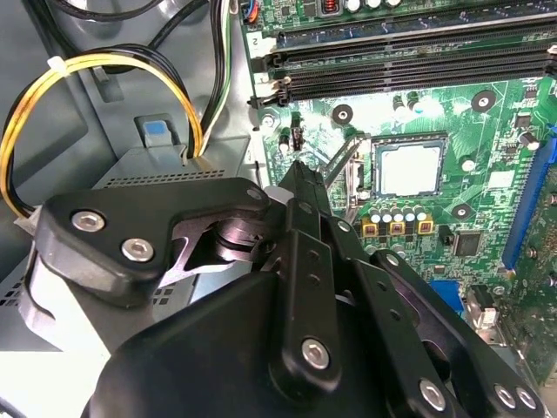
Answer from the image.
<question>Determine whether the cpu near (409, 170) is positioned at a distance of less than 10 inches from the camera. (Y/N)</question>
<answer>Y.</answer>
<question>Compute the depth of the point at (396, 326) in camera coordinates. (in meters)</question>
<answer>0.082 meters or so.</answer>
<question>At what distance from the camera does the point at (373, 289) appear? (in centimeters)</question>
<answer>Looks like 9.3 centimeters.</answer>
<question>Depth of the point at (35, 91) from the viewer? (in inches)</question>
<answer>Its depth is about 5.2 inches.</answer>
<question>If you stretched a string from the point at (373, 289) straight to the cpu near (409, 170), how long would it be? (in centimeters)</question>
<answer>The distance is about 13.4 centimeters.</answer>
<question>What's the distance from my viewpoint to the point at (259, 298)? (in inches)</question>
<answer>The depth is 3.1 inches.</answer>
